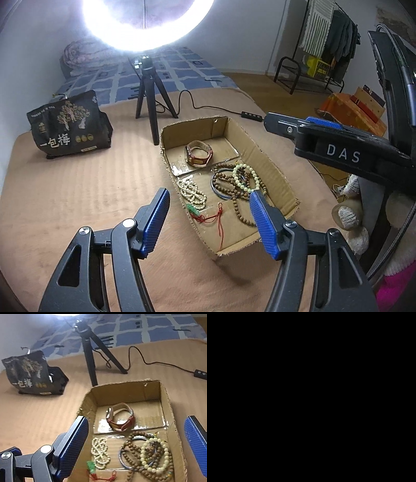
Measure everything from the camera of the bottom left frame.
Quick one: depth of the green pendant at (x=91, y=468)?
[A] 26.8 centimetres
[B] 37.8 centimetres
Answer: A
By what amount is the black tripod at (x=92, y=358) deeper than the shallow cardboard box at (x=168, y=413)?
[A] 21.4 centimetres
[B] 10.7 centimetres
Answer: B
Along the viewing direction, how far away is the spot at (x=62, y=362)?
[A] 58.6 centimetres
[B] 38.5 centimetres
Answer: A
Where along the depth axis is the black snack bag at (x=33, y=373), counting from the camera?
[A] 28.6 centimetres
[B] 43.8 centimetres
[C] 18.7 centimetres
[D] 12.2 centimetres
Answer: B
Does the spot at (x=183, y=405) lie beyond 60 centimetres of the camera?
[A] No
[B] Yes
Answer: A
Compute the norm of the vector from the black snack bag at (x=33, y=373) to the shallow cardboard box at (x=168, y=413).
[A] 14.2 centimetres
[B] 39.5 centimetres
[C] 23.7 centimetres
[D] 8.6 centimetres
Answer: B
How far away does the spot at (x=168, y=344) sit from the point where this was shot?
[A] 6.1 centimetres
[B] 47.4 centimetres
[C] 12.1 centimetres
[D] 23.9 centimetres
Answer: B
